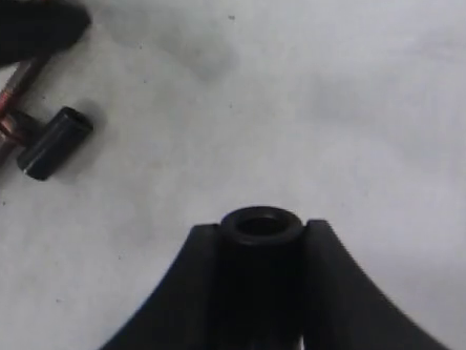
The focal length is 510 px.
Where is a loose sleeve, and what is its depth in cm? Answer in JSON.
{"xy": [55, 142], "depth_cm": 24.3}
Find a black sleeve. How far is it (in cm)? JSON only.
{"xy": [262, 294], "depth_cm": 10.7}
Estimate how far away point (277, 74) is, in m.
0.243
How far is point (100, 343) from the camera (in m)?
0.250
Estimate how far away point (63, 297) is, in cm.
25.3
